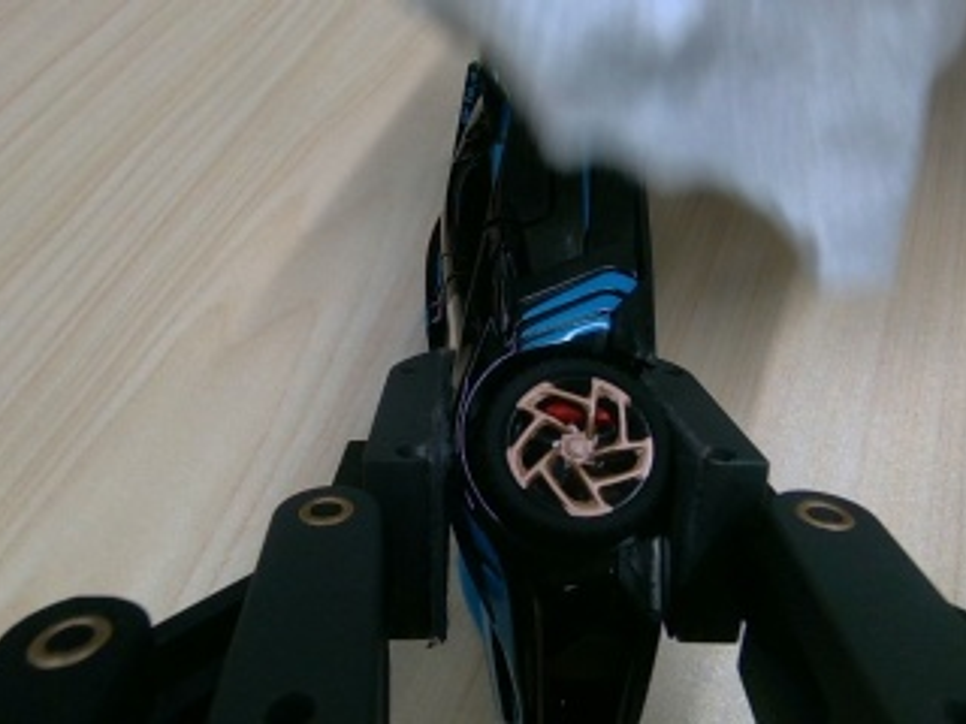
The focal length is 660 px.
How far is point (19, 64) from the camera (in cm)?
22.0
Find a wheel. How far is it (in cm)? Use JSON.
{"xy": [572, 475], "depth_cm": 7.9}
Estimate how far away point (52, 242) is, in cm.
18.1
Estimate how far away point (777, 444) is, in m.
0.140
